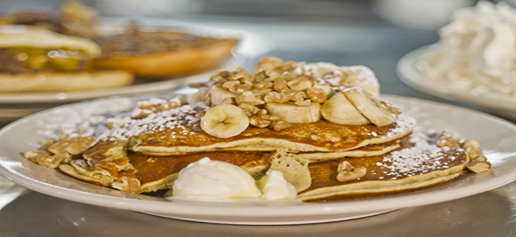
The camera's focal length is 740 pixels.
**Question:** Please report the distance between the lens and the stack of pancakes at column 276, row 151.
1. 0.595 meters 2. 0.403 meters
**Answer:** 2. 0.403 meters

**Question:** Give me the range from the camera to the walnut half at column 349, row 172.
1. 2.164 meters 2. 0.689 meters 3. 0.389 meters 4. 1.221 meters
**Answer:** 3. 0.389 meters

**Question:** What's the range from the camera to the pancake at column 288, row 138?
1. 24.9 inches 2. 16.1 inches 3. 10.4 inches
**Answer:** 2. 16.1 inches

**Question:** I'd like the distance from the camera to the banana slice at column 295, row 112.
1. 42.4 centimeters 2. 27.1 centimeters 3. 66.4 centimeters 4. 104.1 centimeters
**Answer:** 1. 42.4 centimeters

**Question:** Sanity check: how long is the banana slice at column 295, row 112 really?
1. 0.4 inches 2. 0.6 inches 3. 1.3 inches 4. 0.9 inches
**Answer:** 3. 1.3 inches

